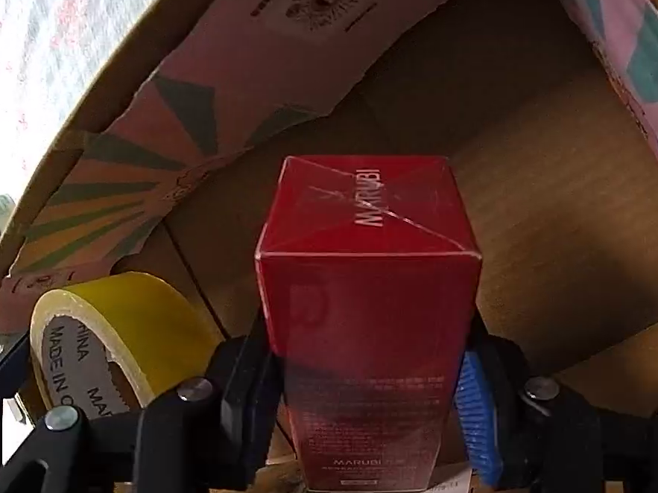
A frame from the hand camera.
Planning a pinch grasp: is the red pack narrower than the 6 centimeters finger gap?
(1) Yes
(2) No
(1)
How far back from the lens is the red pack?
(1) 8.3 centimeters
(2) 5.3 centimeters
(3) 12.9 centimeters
(1)
